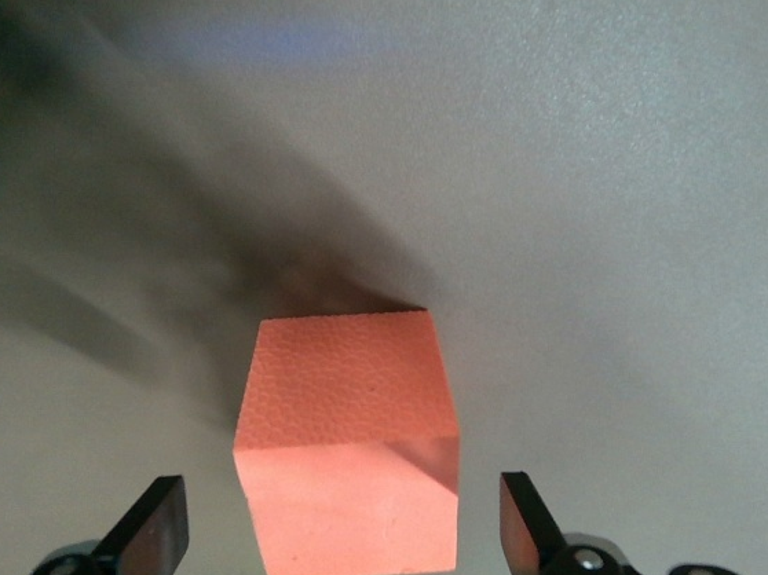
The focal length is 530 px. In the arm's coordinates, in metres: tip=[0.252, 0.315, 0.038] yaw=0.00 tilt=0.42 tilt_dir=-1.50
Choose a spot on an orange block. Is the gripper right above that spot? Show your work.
Orange block: at (348, 443)
Spot straight below the gripper: (345, 480)
Error right in the picture ~ 0.003 m
Error up in the picture ~ 0.034 m
Picture right, in the arm's axes = (cos(yaw), sin(yaw)) = (cos(0.00), sin(0.00)) = (1.000, 0.000)
Picture up, in the arm's axes = (-sin(yaw), cos(yaw)) = (0.000, 1.000)
Move = error right * picture right + error up * picture up = 0.003 * (1.000, 0.000) + 0.034 * (0.000, 1.000) = (0.003, 0.034) m
Target = tip + move = (0.252, 0.315) + (0.003, 0.034) = (0.255, 0.349) m
Distance to move = sqrt(0.003**2 + 0.034**2) = 0.034 m
Lined up (within 0.02 m)? 0.034 >= 0.02, so no
